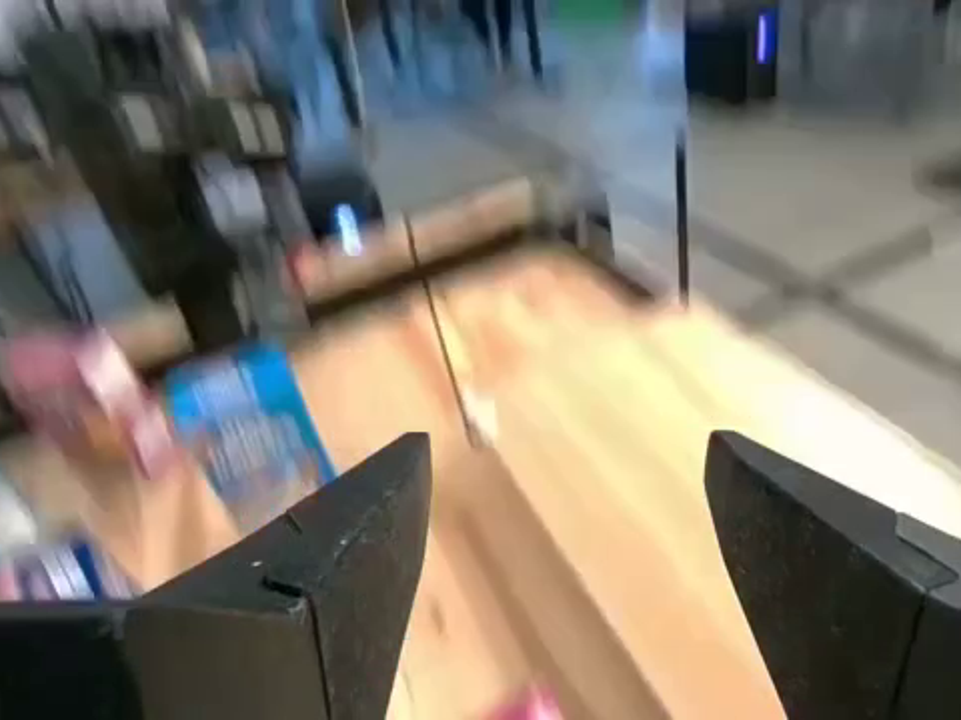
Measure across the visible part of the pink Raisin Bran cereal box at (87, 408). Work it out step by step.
Real size ≈ 8.3 cm
Edges: (48, 435), (134, 376)
Size in the image = √((134 − 48)² + (435 − 376)²) = 104 px
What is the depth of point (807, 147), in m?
2.920
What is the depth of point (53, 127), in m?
0.368
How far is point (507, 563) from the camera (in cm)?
40.2
